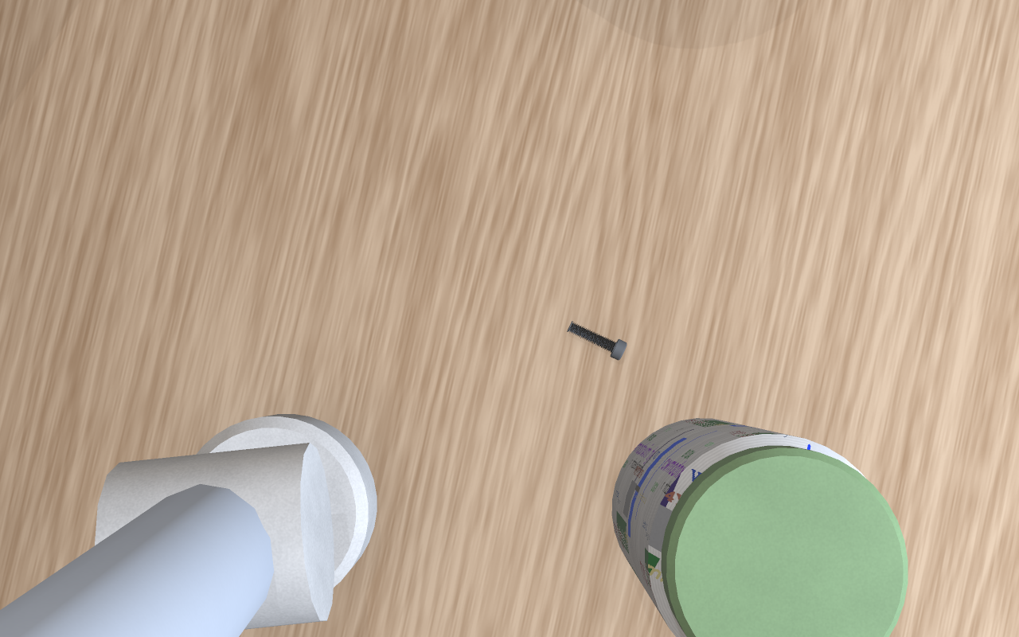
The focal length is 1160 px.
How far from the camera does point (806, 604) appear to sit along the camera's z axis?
30.8 centimetres

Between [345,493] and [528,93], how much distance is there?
0.172 meters

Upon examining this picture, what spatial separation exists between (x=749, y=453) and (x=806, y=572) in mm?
35

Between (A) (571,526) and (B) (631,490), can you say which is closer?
(B) (631,490)

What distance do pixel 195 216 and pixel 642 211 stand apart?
0.581 feet

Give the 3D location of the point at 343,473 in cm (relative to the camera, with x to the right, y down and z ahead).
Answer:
(-6.0, 5.6, 42.0)

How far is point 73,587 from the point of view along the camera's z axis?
227mm

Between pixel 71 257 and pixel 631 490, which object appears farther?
pixel 71 257

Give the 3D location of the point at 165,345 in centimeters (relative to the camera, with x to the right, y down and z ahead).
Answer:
(-13.5, 1.1, 45.7)

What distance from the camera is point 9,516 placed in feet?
1.490

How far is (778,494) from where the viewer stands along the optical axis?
309 mm

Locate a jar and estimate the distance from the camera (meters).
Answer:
(758, 535), 0.309 meters

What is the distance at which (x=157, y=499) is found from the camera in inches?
13.03

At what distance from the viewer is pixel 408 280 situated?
0.458 m

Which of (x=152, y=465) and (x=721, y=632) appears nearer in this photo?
(x=721, y=632)

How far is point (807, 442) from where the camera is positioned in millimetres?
329

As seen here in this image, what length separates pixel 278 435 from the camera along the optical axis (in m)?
0.420
